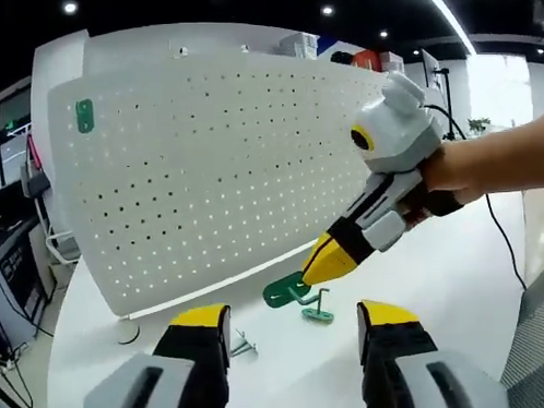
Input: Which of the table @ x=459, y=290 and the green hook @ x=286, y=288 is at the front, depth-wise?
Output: green hook
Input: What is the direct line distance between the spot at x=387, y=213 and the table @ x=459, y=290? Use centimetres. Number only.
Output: 25.1
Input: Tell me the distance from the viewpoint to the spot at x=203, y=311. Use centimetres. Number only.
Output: 9.7
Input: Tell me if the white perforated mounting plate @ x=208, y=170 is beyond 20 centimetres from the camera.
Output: Yes.
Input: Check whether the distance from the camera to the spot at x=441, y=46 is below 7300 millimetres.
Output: Yes.
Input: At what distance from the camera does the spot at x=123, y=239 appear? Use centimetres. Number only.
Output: 28.0
